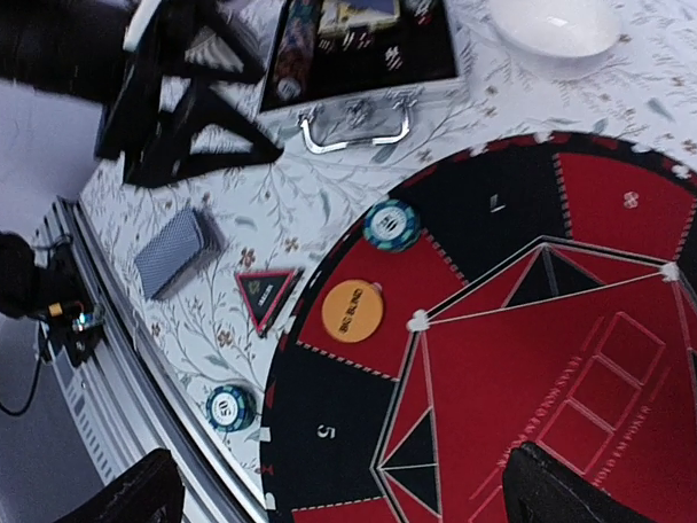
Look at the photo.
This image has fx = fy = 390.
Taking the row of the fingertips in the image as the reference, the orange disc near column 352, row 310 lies above it.
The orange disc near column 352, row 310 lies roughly 206 millimetres from the fingertips.
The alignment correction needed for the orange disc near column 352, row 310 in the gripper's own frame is 11 millimetres right and 65 millimetres down.
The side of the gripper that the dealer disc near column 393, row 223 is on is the right.
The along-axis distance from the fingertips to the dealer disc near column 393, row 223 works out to 221 millimetres.
